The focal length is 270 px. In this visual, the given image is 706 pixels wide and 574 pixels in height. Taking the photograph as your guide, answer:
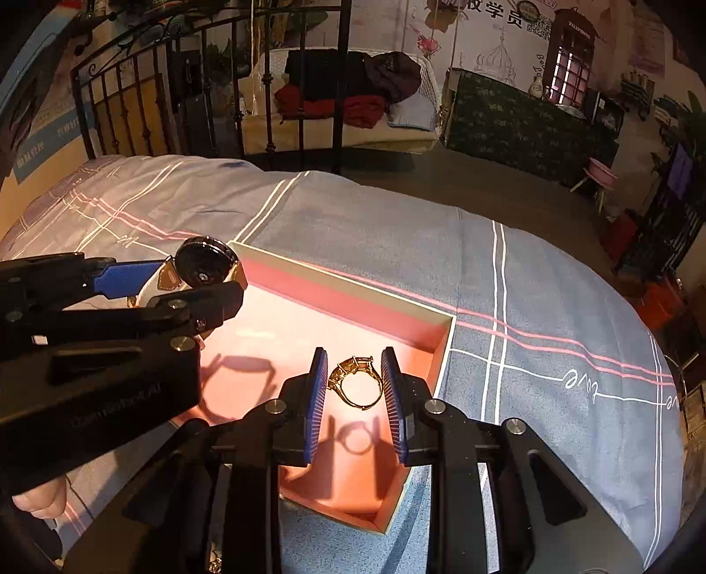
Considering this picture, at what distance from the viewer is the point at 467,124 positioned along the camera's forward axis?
1803mm

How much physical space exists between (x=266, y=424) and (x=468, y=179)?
1953 mm

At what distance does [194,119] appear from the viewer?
1.122 m

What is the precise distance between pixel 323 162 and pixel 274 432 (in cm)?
150.1

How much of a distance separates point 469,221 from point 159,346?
383 millimetres

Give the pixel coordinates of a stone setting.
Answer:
[356, 382]

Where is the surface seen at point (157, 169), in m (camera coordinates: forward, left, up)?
(0.436, 0.420, 0.249)

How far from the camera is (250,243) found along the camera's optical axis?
30.6 cm

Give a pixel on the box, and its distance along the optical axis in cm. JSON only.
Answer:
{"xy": [446, 349], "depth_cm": 16.3}

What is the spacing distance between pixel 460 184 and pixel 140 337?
1842 mm

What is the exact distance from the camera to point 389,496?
12.7 cm

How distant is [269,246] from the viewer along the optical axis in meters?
0.302

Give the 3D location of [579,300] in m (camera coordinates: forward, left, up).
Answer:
(0.258, -0.292, -0.020)

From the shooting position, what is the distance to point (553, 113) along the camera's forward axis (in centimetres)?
151.7

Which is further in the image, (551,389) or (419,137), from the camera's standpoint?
(419,137)

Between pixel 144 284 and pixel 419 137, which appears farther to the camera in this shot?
pixel 419 137

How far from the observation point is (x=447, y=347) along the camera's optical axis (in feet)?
0.538

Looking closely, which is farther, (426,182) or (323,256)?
(426,182)

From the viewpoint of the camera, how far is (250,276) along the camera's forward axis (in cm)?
24.9
